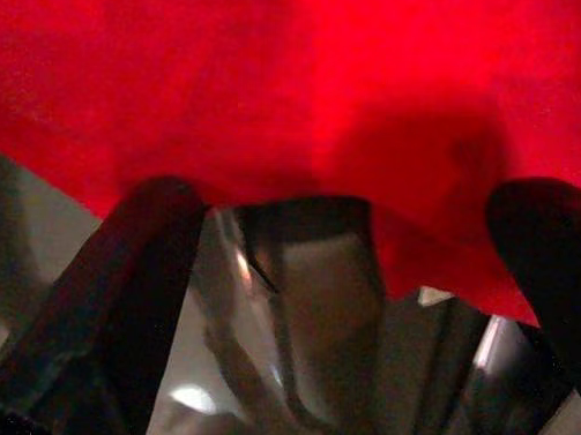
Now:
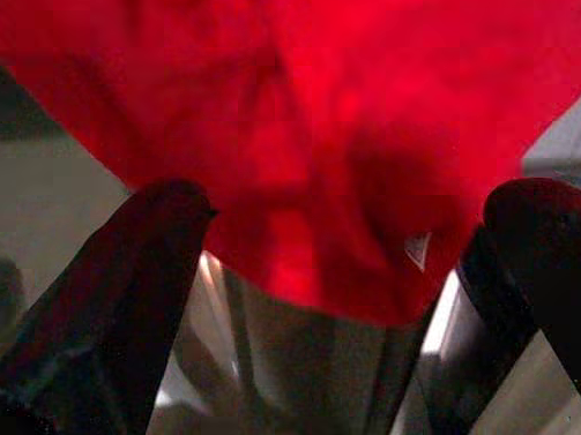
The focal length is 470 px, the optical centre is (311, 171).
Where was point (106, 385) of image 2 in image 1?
on the gripper
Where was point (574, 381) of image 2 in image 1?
on the gripper
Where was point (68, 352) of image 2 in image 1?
on the gripper
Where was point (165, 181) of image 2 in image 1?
on the gripper
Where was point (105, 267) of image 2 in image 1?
on the gripper
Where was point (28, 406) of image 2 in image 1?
on the gripper
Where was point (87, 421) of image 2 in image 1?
on the gripper
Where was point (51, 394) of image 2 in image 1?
on the gripper
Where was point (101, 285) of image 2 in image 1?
on the gripper
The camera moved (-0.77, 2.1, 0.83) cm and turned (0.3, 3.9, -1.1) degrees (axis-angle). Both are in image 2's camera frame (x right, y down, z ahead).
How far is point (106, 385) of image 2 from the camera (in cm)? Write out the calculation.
Match in image 1: it moves with the camera, so can't triangulate
Estimated depth ~ 6.0 cm
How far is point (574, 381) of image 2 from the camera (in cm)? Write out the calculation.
Match in image 1: it moves with the camera, so can't triangulate
Estimated depth ~ 7.5 cm
